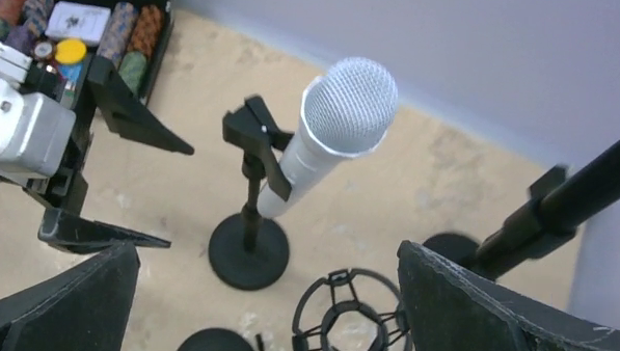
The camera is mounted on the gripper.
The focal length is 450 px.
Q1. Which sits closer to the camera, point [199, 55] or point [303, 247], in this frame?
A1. point [303, 247]

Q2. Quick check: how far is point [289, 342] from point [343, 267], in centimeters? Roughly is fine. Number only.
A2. 12

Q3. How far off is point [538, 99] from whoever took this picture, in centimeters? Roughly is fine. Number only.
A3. 69

